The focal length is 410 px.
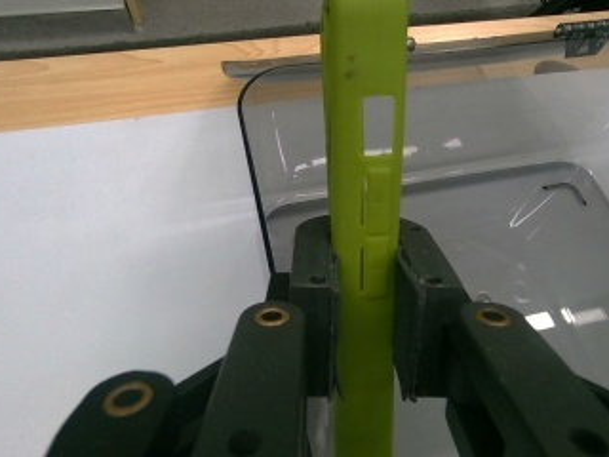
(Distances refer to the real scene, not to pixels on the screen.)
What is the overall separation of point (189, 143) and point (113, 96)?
92 mm

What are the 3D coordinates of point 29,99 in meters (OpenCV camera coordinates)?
(-0.202, -0.094, 0.307)

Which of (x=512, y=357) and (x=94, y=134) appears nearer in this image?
(x=512, y=357)

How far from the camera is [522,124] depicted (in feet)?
0.944

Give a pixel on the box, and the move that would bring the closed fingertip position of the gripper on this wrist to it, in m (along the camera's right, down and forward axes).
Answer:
(503, 219), offset (0.109, -0.013, 0.137)

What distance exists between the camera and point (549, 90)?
0.311 metres

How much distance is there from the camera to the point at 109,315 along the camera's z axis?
8.36 inches

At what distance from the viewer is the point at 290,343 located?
6.5cm

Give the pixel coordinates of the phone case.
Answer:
[366,191]

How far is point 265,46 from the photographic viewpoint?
35.0 cm

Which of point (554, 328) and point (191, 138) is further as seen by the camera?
point (191, 138)

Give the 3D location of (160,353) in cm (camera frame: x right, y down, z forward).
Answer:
(-7.0, 6.1, 20.4)

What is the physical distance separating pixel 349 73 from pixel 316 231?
3.8 cm

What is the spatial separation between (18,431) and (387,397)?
179 mm

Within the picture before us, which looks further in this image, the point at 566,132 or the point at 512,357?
the point at 566,132

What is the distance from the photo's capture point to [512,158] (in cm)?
27.4

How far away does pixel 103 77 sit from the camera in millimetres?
323

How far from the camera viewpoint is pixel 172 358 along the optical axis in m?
0.203

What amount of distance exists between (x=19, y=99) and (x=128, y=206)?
147mm
